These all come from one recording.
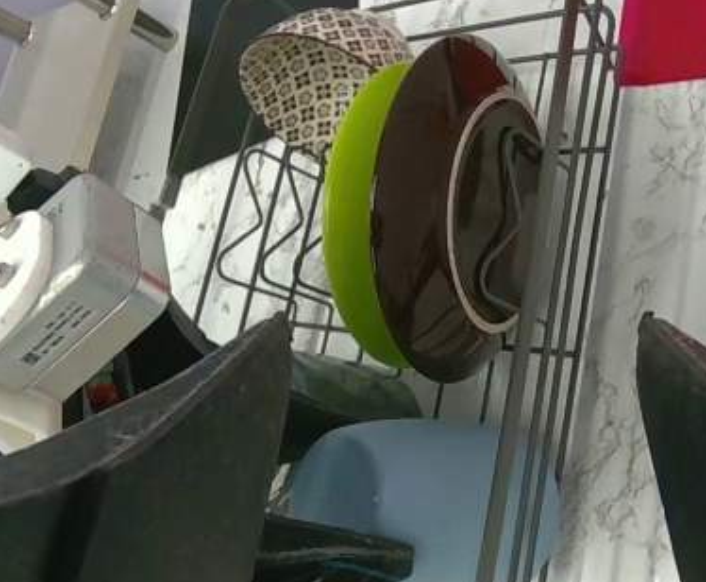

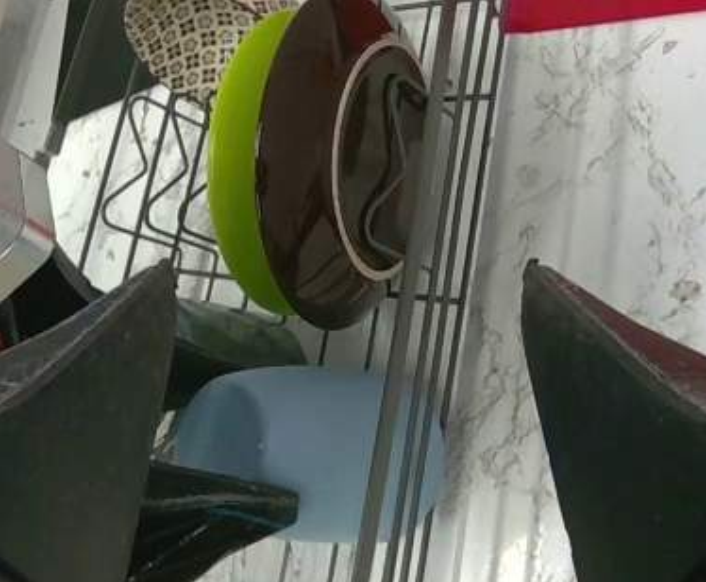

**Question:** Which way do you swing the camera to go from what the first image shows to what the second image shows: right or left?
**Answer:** right

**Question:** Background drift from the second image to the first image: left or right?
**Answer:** right

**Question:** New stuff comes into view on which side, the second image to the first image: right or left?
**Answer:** left

